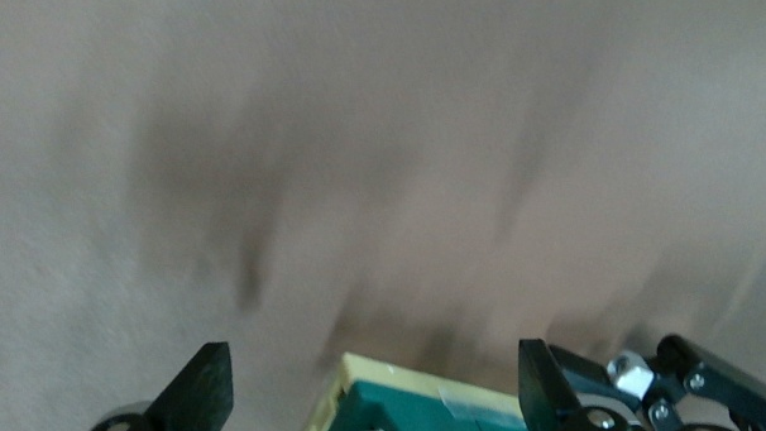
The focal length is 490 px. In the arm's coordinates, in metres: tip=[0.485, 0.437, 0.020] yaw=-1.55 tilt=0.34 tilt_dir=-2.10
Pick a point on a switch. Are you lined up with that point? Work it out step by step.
Switch: pixel (417, 429)
Going straight down, the gripper lands at: (360, 312)
Offset right in the image ≈ 0.011 m
Offset up in the image ≈ -0.026 m
Image right, in the arm's axes = (cos(yaw), sin(yaw)) = (cos(-1.55), sin(-1.55)) = (0.021, -1.000)
Image up, in the arm's axes = (-sin(yaw), cos(yaw)) = (1.000, 0.021)
Move = offset right × image right + offset up × image up = 0.011 × (0.021, -1.000) + (-0.026) × (1.000, 0.021) = (-0.026, -0.012) m
Target = tip + move = (0.485, 0.437) + (-0.026, -0.012) = (0.459, 0.425) m
Distance to move = √((-0.026)² + (-0.012)²) = 0.029 m
Lined up (within 0.02 m)? 0.029 ≥ 0.02, so no
